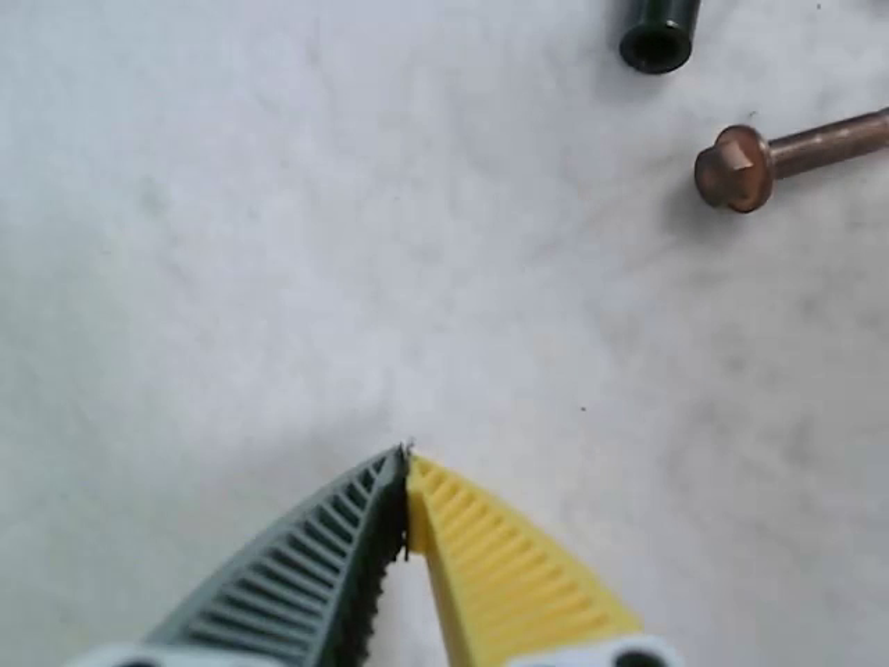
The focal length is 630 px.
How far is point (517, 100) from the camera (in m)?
0.17
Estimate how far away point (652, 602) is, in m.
0.14
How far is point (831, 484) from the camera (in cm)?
14.1
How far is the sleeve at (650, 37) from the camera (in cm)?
15.3
